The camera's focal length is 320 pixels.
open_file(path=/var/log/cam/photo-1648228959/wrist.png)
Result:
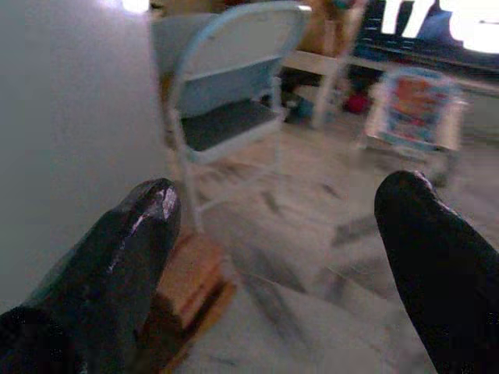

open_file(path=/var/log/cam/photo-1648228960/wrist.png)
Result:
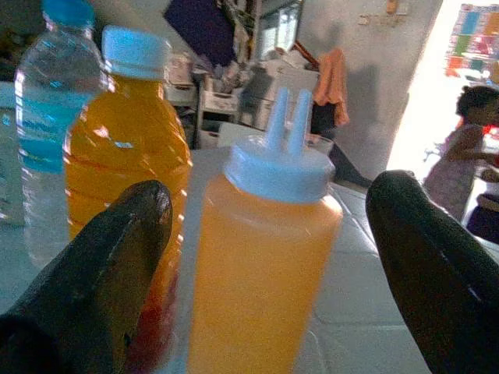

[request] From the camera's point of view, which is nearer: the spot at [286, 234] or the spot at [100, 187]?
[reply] The spot at [286, 234].
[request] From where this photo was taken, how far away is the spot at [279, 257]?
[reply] 4.4 inches.
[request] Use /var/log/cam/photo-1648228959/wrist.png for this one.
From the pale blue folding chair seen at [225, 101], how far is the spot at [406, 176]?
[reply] 36.9 inches.
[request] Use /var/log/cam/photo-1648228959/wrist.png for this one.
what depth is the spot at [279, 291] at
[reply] 37.5 inches.
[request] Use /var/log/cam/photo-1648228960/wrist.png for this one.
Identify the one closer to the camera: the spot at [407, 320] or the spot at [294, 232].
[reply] The spot at [407, 320].
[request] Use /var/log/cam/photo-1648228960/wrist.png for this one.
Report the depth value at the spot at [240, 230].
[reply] 4.3 inches.
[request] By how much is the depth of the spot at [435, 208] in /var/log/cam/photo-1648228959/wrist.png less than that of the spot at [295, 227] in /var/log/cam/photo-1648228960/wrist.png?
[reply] 1.3 inches.
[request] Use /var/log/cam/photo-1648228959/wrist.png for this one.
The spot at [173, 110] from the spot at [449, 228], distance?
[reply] 30.3 inches.
